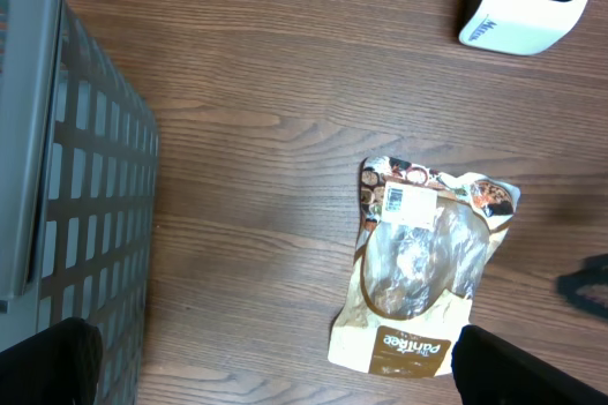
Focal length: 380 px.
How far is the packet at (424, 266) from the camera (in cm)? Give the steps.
True size: about 22.6 cm
Opposite edges: (403, 376), (442, 173)
Apparent size = sqrt((442 - 403)^2 + (376 - 173)^2) = 207 px
Distance = focal length * true size / apparent size = 380 * 22.6 / 207 = 41.5 cm
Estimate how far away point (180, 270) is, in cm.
41.6
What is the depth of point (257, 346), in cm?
41.7
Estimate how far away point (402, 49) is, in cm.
40.3
